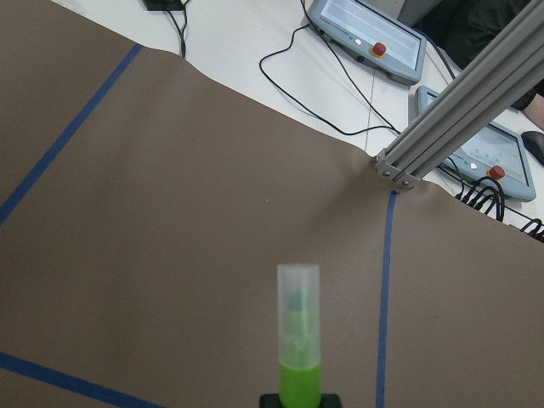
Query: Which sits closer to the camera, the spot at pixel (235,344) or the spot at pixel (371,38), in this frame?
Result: Of the two, the spot at pixel (235,344) and the spot at pixel (371,38), the one nearest the camera is the spot at pixel (235,344).
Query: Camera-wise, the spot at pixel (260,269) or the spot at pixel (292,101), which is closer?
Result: From the camera's viewpoint, the closer of the spot at pixel (260,269) and the spot at pixel (292,101) is the spot at pixel (260,269).
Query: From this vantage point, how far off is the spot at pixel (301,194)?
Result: The distance between the lens and the spot at pixel (301,194) is 0.500 meters.
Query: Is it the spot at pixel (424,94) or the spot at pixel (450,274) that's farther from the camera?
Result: Of the spot at pixel (424,94) and the spot at pixel (450,274), the more distant from the viewpoint is the spot at pixel (424,94).
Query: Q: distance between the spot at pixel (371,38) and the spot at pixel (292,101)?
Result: A string stretched from the spot at pixel (371,38) to the spot at pixel (292,101) would measure 0.334 meters.
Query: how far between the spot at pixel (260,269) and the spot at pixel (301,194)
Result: From the spot at pixel (260,269) to the spot at pixel (301,194) it is 0.123 meters.
